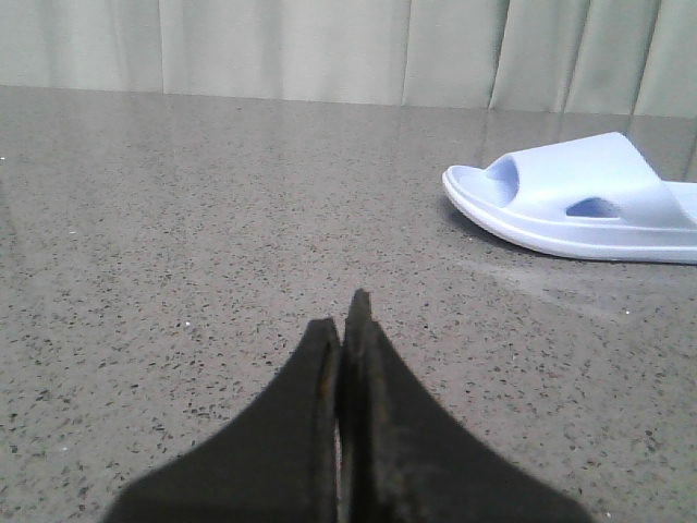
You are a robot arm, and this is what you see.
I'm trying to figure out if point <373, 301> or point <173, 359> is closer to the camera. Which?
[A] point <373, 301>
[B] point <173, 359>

[B] point <173, 359>

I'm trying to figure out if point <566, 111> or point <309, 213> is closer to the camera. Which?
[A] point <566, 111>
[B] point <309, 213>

[B] point <309, 213>

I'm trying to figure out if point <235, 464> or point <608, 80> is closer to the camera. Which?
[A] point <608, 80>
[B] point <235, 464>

[B] point <235, 464>

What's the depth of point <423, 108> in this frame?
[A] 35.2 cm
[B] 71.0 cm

[B] 71.0 cm

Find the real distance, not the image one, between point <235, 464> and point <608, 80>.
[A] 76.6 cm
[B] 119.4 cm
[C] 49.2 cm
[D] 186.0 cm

[A] 76.6 cm

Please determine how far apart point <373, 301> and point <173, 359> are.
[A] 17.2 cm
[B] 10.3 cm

[B] 10.3 cm

